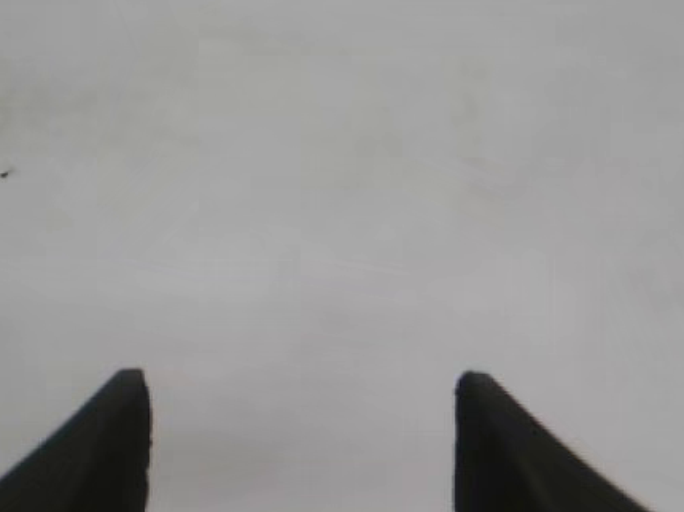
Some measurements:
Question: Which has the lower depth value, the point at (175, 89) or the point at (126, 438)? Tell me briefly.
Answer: Looks like the point at (126, 438).

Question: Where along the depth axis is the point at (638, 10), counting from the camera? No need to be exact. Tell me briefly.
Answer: Approximately 21 in.

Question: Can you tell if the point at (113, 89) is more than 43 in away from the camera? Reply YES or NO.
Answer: NO

